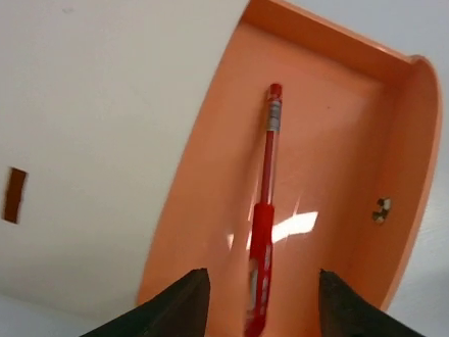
> What's the forward offset of the red pen seen at 264,208 from the fingertips along the tool axis? (in inches) Return JSON.
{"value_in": 2.9}
